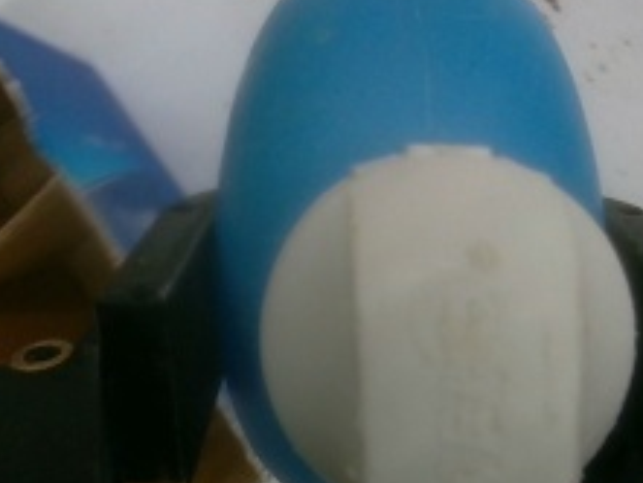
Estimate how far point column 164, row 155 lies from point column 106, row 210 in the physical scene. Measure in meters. It's about 0.152 m.
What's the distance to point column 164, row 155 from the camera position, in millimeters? 416 mm from the camera.
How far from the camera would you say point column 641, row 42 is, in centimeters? The camera is 39.1 cm from point column 641, row 42.
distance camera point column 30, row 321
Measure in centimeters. Close to 35.2 cm.
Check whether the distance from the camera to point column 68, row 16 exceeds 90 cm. no
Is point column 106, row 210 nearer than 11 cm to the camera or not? no
